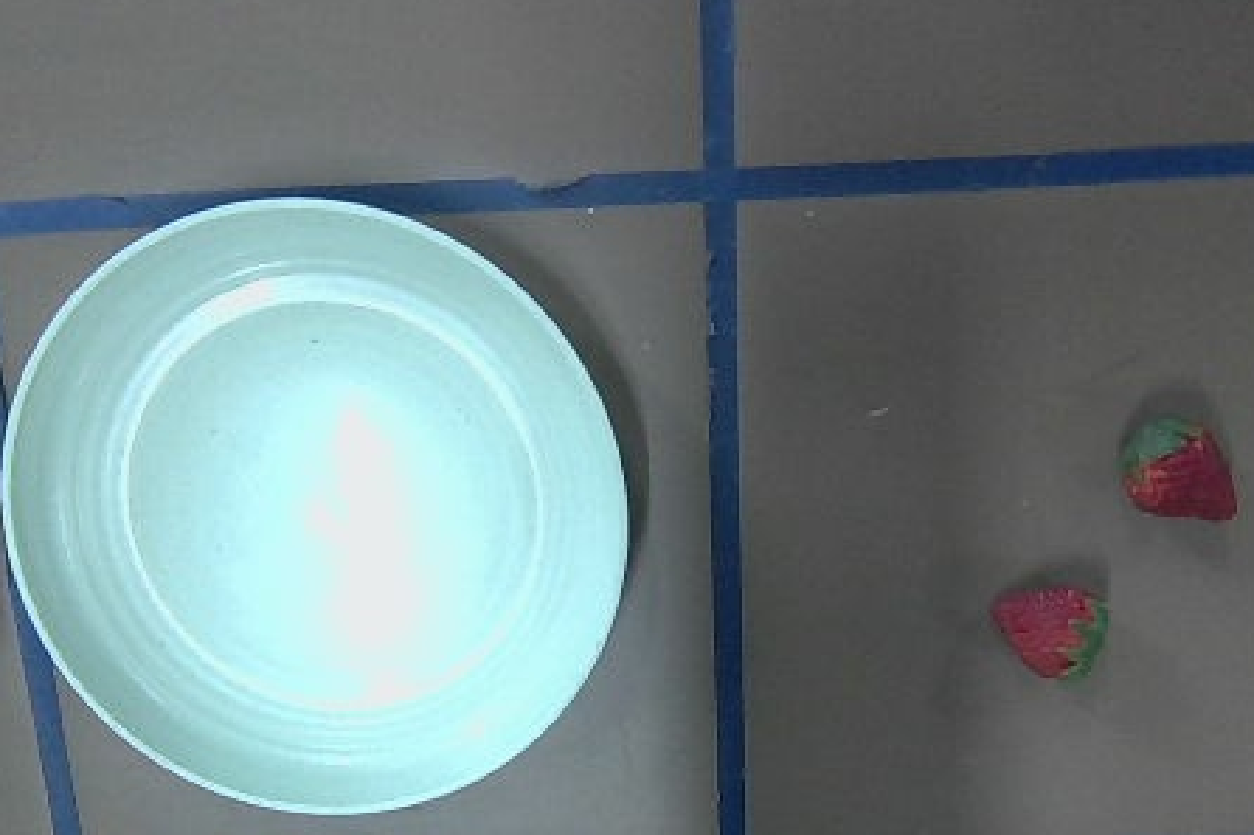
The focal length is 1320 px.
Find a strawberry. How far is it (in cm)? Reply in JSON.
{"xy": [1052, 625], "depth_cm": 42.8}
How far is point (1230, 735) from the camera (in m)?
0.463
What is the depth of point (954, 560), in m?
0.445
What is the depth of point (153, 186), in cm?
41.2
